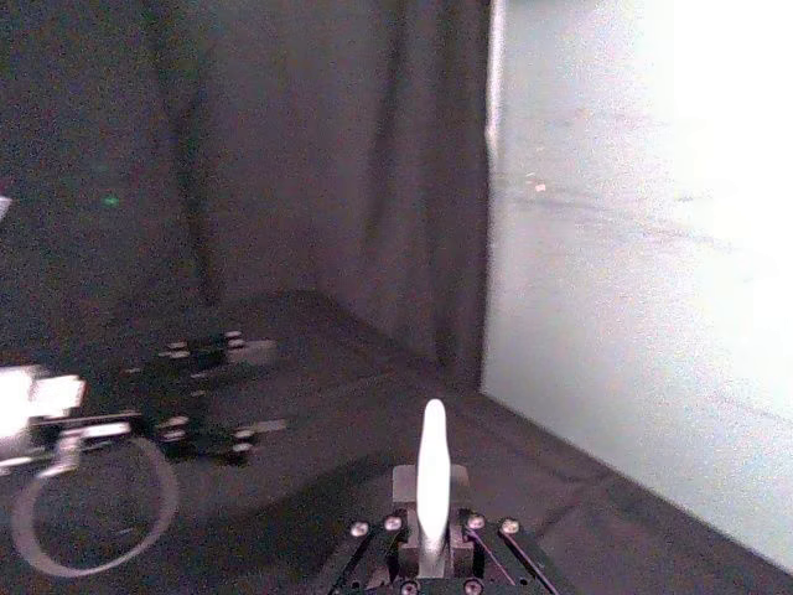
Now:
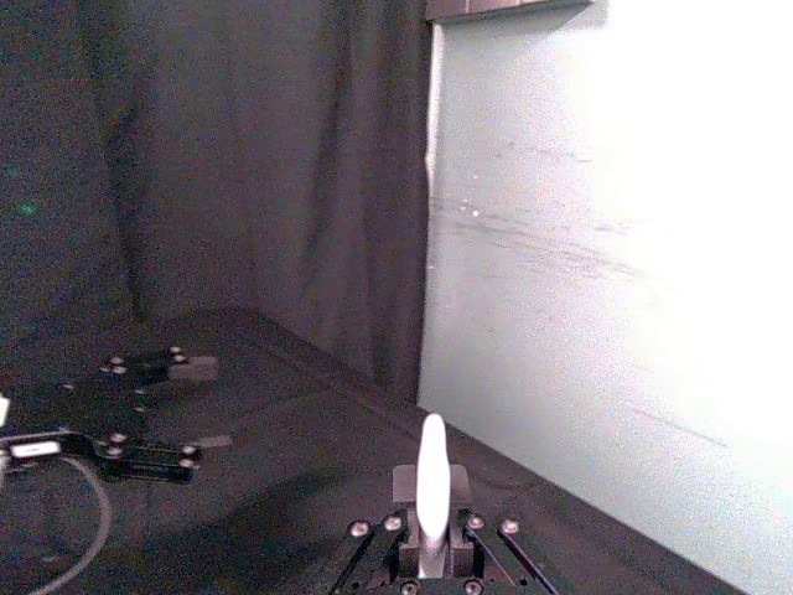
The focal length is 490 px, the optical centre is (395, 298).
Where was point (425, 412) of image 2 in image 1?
[485, 398]
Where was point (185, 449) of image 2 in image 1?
[241, 433]
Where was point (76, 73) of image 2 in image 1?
[141, 67]
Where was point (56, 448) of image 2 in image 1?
[125, 428]
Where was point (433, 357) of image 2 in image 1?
[497, 340]
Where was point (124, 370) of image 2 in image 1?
[185, 354]
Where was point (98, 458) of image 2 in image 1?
[158, 440]
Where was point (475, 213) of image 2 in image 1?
[540, 188]
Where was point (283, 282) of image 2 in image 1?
[343, 264]
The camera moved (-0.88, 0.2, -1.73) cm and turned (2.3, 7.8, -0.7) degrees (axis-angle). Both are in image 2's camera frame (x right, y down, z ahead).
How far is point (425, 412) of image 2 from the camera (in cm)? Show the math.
Match in image 1: (485, 398)
Lens distortion: small
Corrected for the turn = (485, 398) rotated by (-2.3, -7.8, 0.7) degrees = (416, 418)
Disparity in x = 416 - 425 = -9 px, too small to triangulate
Estimated depth ~ 55.8 cm
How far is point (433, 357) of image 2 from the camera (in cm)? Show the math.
Match in image 1: (497, 340)
Lens distortion: small
Corrected for the turn = (497, 340) rotated by (-2.3, -7.8, 0.7) degrees = (429, 360)
Disparity in x = 429 - 433 = -4 px, too small to triangulate
Estimated depth ~ 97.1 cm
